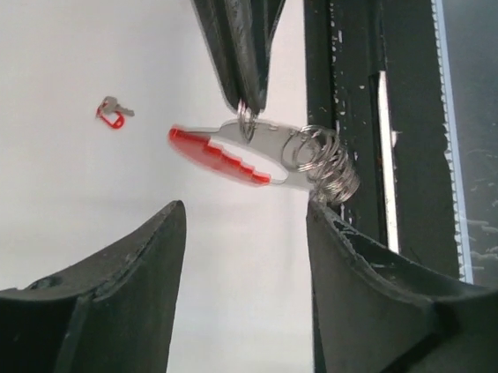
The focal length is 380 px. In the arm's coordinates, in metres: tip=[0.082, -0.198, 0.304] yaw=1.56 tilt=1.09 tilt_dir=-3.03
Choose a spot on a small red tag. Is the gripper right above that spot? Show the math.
Small red tag: pixel (109, 115)
Where the gripper would land: (308, 226)
Gap right in the image: about -0.269 m
Gap up in the image: about 0.156 m
Image right, in the arm's axes = (cos(yaw), sin(yaw)) = (cos(1.56), sin(1.56)) = (0.011, 1.000)
Image up, in the arm's axes = (-sin(yaw), cos(yaw)) = (-1.000, 0.011)
Move = gap right * image right + gap up * image up = -0.269 * (0.011, 1.000) + 0.156 * (-1.000, 0.011) = (-0.159, -0.267) m
Target = tip + move = (0.082, -0.198) + (-0.159, -0.267) = (-0.077, -0.465) m
Length of the move = sqrt((-0.159)^2 + (-0.267)^2) = 0.311 m
Lined up (within 0.02 m)? 0.311 >= 0.02, so no
